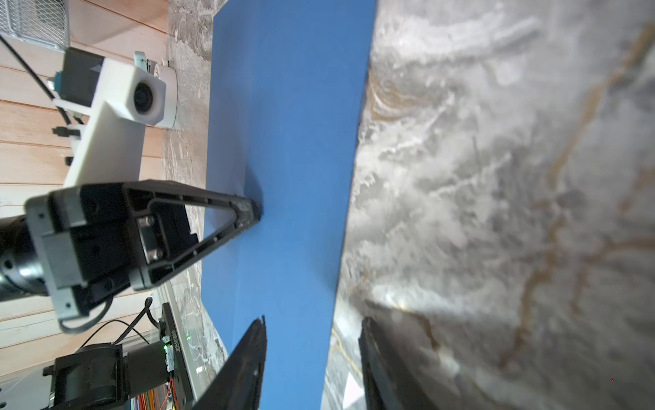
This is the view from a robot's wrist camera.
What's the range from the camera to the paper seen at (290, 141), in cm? 13.3 cm.
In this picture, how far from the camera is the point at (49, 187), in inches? 17.7 in.
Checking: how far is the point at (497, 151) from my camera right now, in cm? 6.3 cm.
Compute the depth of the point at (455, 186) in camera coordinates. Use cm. 7.1 cm.
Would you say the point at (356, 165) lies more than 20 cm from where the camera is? No.
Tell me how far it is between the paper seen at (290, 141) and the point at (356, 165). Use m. 0.050 m.
